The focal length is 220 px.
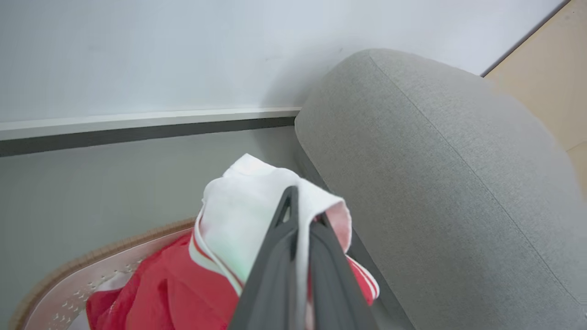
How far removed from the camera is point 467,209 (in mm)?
304

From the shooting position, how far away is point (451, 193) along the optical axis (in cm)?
31.4

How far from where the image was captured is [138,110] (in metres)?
0.413

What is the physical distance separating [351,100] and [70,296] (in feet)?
1.515

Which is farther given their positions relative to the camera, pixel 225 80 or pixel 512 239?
pixel 225 80

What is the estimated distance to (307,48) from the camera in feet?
1.630

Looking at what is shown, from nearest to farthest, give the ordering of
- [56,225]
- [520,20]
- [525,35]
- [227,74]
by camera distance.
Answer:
[56,225] → [227,74] → [520,20] → [525,35]

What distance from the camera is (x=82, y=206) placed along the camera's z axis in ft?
1.161

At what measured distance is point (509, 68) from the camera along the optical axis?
107.2 centimetres

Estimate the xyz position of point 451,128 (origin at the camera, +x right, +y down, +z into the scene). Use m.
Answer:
(0.242, -0.072, 0.334)

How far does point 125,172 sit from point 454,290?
596 mm

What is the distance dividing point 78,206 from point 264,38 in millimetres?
438

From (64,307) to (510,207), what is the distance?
54.1cm

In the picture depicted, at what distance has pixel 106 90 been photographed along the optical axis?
0.353 metres

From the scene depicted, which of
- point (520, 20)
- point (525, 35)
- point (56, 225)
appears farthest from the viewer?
point (525, 35)

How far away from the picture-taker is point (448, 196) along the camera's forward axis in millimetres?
317

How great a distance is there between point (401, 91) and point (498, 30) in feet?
3.254

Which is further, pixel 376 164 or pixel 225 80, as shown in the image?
pixel 225 80

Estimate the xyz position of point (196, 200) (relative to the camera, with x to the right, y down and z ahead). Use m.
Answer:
(-0.194, 0.051, 0.448)

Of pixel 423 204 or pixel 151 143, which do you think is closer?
pixel 423 204

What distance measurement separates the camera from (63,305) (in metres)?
0.210

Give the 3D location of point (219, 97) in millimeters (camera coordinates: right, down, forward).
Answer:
(-162, -171, 490)

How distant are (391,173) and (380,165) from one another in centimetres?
2.1
